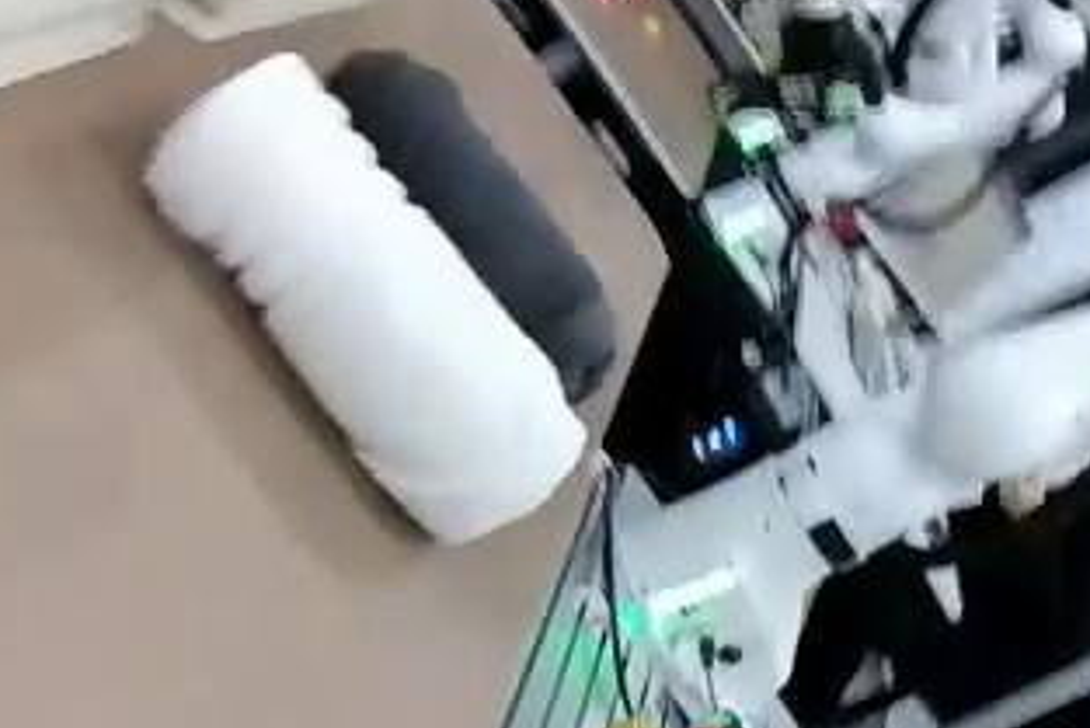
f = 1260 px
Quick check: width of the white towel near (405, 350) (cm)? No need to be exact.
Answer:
8
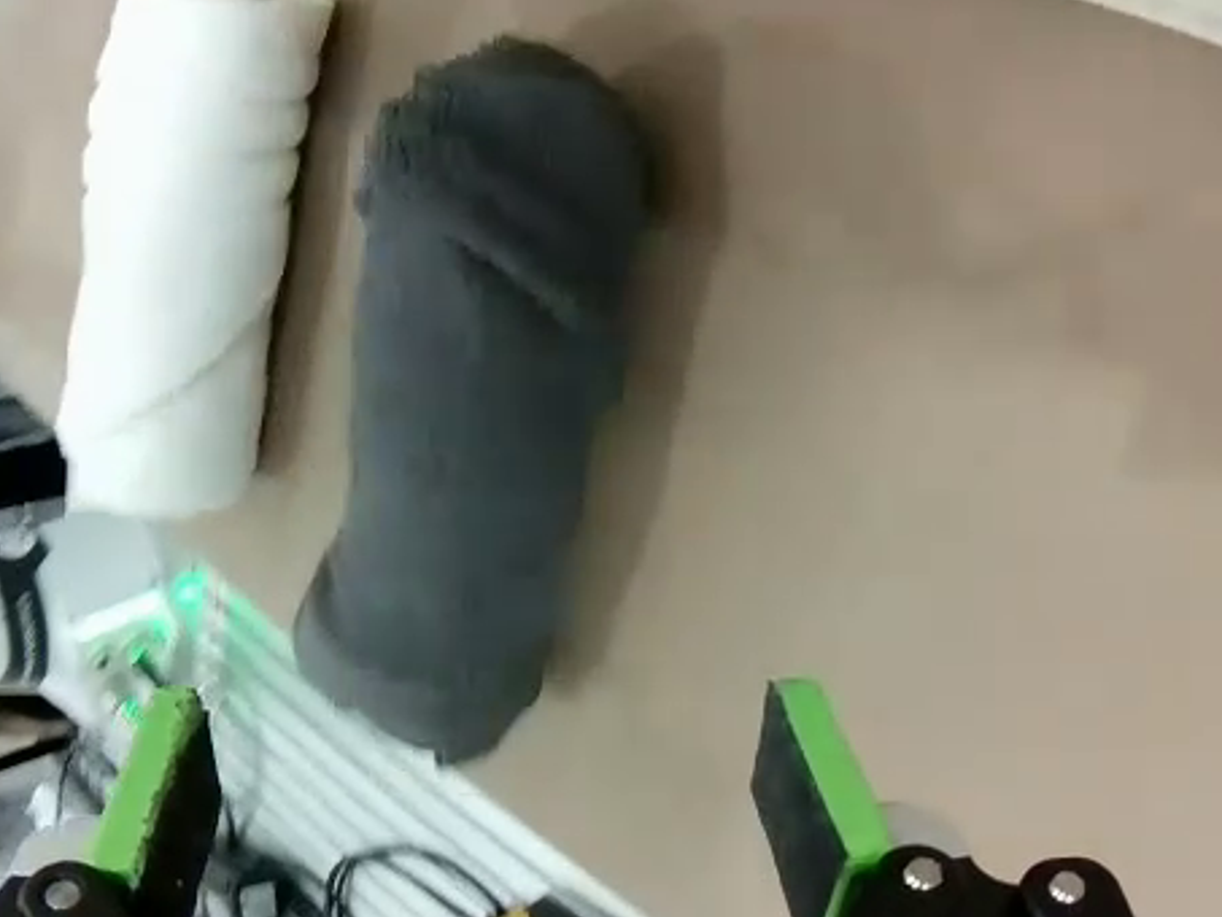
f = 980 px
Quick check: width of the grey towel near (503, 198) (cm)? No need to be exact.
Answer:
7
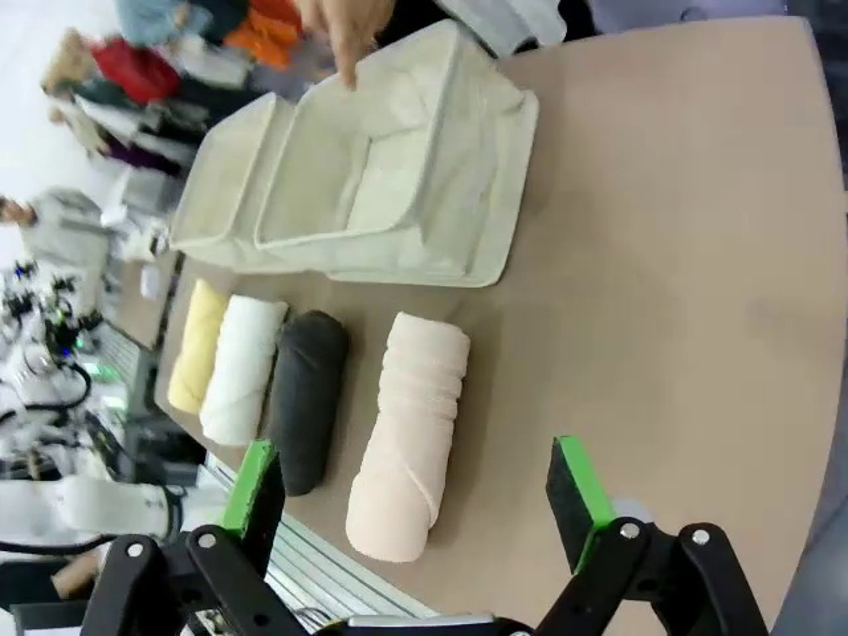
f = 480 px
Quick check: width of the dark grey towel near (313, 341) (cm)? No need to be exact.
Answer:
7
